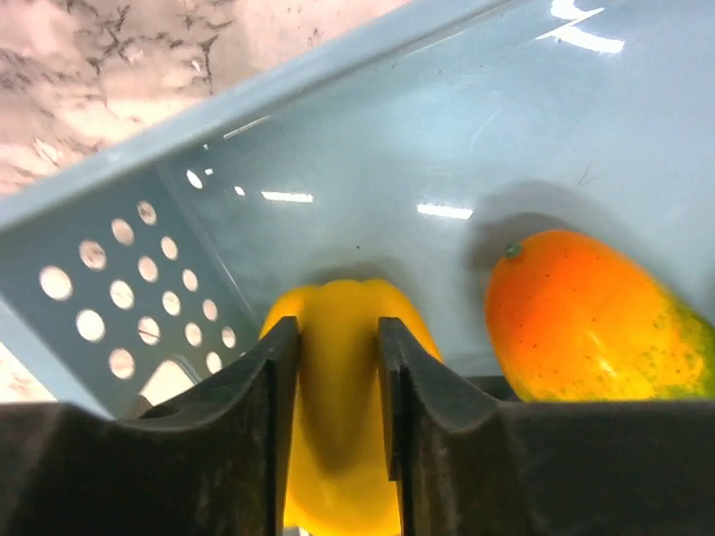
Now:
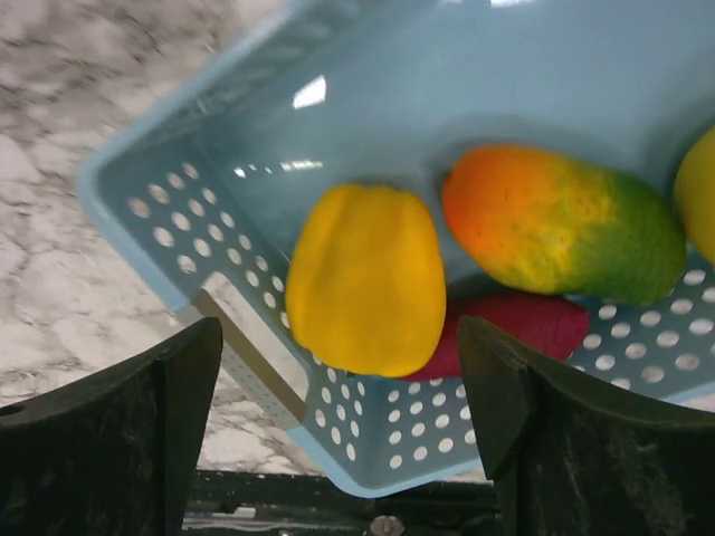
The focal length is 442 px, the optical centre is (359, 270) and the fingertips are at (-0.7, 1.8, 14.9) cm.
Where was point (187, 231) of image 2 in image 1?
[127, 309]
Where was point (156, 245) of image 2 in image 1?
[78, 339]
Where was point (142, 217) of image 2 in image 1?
[56, 297]
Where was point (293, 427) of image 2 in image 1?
out of view
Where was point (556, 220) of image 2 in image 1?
[640, 368]
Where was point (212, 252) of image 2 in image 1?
[163, 335]
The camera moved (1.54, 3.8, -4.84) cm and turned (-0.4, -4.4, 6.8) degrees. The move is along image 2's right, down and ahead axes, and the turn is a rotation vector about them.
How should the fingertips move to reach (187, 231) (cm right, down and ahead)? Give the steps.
Match in image 1: (127, 309)
Lens distortion: small
Without the rotation = (127, 309) rotated by (0.4, 4.4, -6.8) degrees = (175, 329)
Parallax in y = 329 - 231 = 98 px
Pixels from centre = 329 - 270 = 59 px
Depth = (focal length × move down - pixels from centre × move ahead) / parallax = (442 × 3.8 - 59 × (-4.84)) / 98 = (1679.6 - (-285.56)) / 98 = 1965.16 / 98 = 20.1 cm
Right of the camera = (x - centre x) × depth / focal length = (187 - 359) × 20.1 / 442 = -7.8 cm
Down from the camera = (y - centre y) × depth / focal length = (231 - 270) × 20.1 / 442 = -1.8 cm
From the fingertips = (right, down, depth) - fingertips = (-7.8, -1.8, 20.1) - (-0.7, 1.8, 14.9) = (-7.1, -3.6, 5.2) cm
Is that point where the fingertips would close? no
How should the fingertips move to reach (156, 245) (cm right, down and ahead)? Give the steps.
Match in image 1: (78, 339)
Lens distortion: small
Without the rotation = (78, 339) rotated by (0.4, 4.4, -6.8) degrees = (133, 362)
Parallax in y = 362 - 245 = 117 px
Pixels from centre = 362 - 270 = 92 px
Depth = (focal length × move down - pixels from centre × move ahead) / parallax = (442 × 3.8 - 92 × (-4.84)) / 117 = (1679.6 - (-445.28)) / 117 = 2124.88 / 117 = 18.2 cm
Right of the camera = (x - centre x) × depth / focal length = (156 - 359) × 18.2 / 442 = -8.4 cm
Down from the camera = (y - centre y) × depth / focal length = (245 - 270) × 18.2 / 442 = -1.0 cm
From the fingertips = (right, down, depth) - fingertips = (-8.4, -1.0, 18.2) - (-0.7, 1.8, 14.9) = (-7.7, -2.8, 3.3) cm
Is that point where the fingertips would close? no
